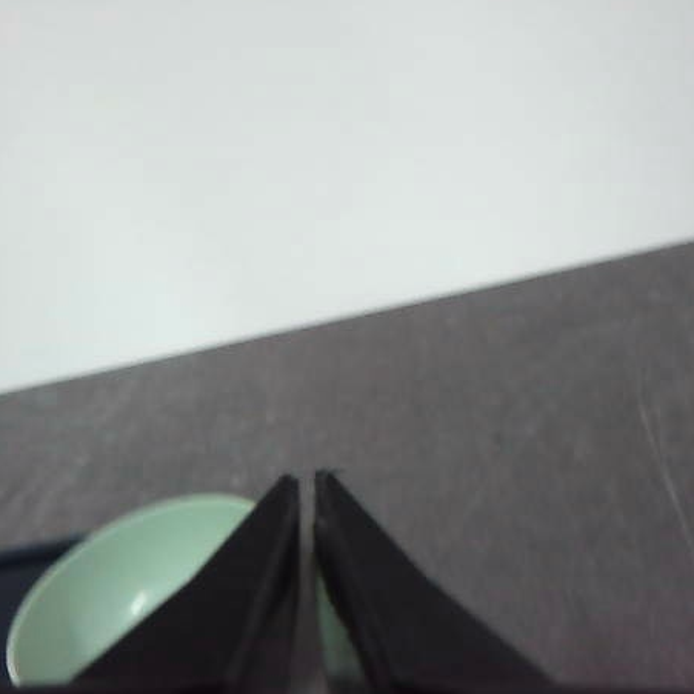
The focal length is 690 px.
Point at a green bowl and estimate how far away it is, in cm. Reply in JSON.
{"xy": [134, 562], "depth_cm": 38.8}
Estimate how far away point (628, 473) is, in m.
0.41
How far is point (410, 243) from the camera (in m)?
0.73
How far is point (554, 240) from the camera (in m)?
0.72
